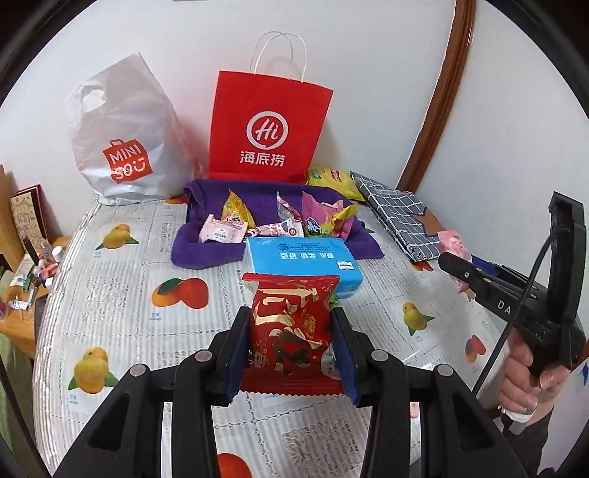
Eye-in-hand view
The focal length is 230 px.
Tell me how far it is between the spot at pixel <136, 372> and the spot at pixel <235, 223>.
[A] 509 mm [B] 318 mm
B

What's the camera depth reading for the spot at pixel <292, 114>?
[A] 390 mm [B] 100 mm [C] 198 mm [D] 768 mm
A

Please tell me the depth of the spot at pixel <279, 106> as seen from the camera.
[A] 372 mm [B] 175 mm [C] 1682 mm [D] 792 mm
A

